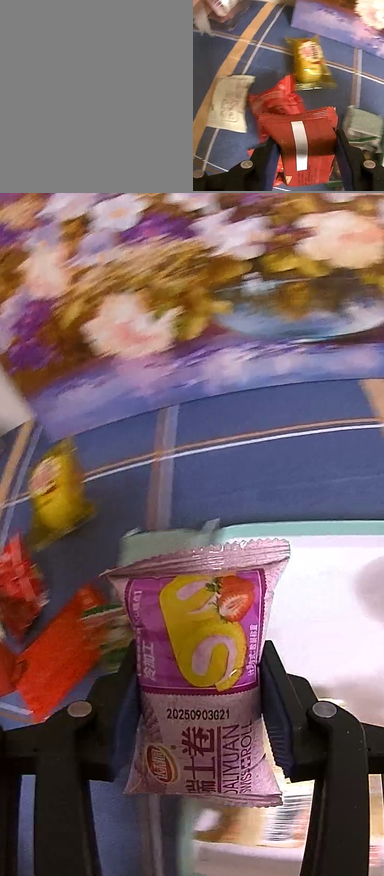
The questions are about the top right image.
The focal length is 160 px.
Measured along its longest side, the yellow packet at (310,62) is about 8.6cm.
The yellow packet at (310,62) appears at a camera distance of 24.6cm.
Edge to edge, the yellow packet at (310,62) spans 5.1cm.
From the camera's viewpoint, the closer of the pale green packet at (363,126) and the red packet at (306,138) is the red packet.
